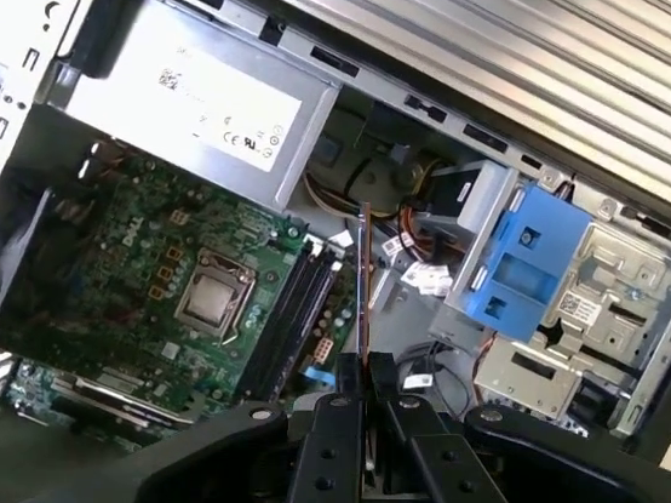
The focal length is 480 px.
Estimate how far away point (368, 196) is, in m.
0.423
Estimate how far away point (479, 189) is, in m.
0.273
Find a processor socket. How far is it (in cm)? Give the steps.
Location: (217, 293)
Edge pixels: (203, 331), (231, 261)
Size in the image = √((231 − 203)² + (331 − 261)²) = 75 px
True size ≈ 6.5 cm
Distance = focal length × true size / size in the image = 480 × 6.5 / 75 = 41.6 cm
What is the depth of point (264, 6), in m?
0.244
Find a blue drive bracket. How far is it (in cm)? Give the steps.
Location: (534, 243)
Edge pixels: (492, 327), (557, 197)
Size in the image = √((557 − 492)² + (327 − 197)²) = 145 px
True size ≈ 8.1 cm
Distance = focal length × true size / size in the image = 480 × 8.1 / 145 = 26.8 cm
